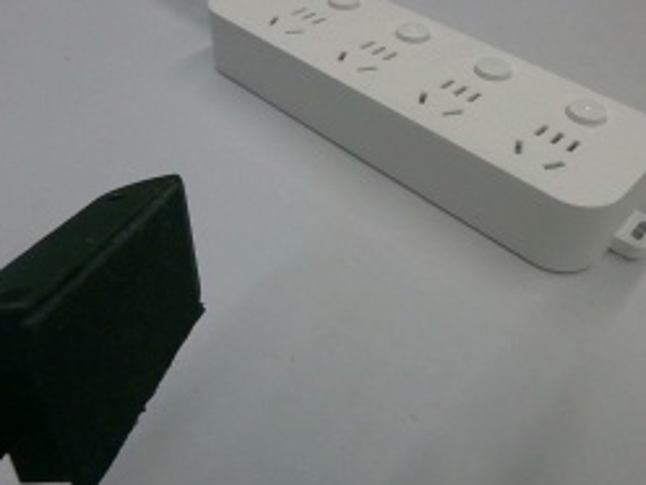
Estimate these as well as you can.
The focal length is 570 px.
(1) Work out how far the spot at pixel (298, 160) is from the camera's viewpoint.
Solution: I'd say 23.4 cm.
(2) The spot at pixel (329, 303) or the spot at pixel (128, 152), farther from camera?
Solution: The spot at pixel (128, 152) is the farther one.
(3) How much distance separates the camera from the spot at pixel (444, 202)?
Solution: Maybe 20.6 cm.
